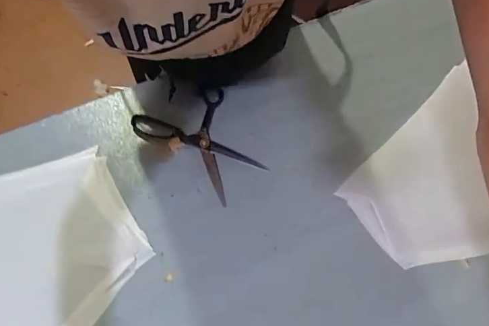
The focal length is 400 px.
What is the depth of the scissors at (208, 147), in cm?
68.6
